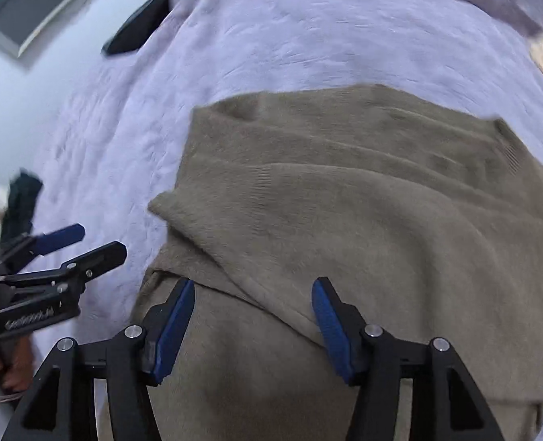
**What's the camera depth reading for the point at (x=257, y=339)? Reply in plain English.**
14.4 cm from the camera.

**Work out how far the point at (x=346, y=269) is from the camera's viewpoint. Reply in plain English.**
The point at (x=346, y=269) sits about 14.7 cm away.

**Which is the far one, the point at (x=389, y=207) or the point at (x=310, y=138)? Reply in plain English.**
Farther: the point at (x=310, y=138)

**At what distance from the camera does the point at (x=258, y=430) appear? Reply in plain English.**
It's 12.7 cm away.

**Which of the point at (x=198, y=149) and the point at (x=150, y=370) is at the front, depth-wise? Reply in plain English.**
The point at (x=150, y=370) is the nearer one.

